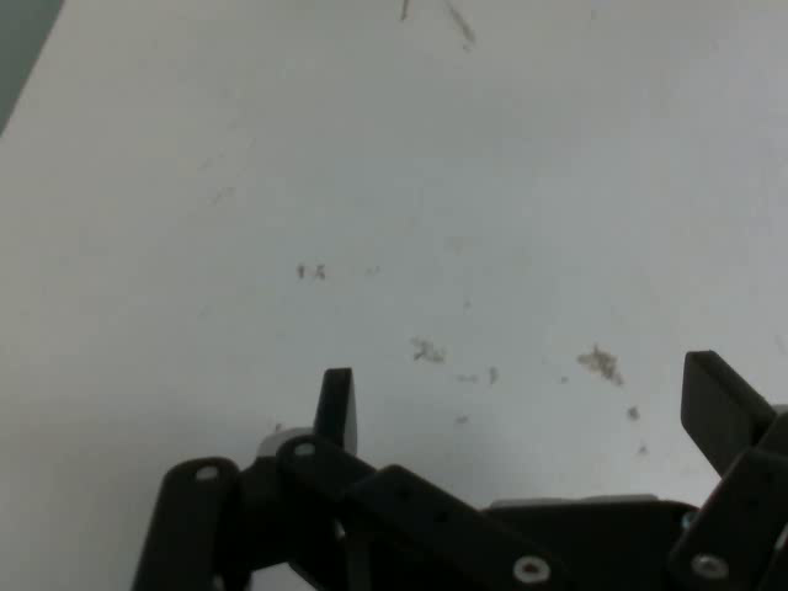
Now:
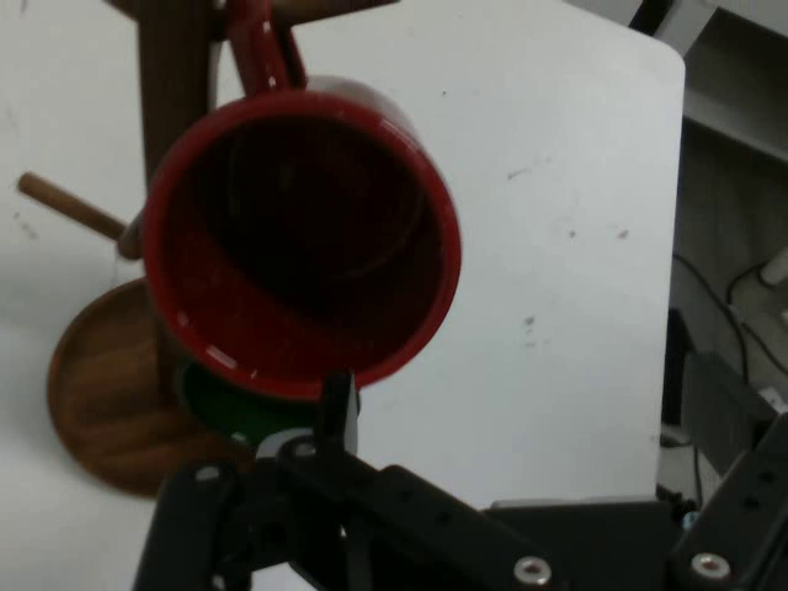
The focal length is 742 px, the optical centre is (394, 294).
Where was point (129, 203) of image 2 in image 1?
out of view
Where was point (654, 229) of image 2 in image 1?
out of view
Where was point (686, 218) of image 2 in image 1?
out of view
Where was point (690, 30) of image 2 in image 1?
out of view
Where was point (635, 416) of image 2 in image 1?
out of view
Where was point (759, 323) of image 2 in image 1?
out of view
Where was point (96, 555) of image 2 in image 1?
out of view
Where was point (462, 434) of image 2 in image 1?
out of view
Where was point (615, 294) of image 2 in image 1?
out of view
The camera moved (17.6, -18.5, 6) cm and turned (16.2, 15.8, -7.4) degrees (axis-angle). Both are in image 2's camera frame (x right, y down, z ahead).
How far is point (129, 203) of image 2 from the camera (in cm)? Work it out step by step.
Same point in image 1: out of view, so can't triangulate
Depth ≈ 50.5 cm
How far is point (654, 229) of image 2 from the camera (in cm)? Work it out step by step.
Same point in image 1: out of view, so can't triangulate
Depth ≈ 62.6 cm
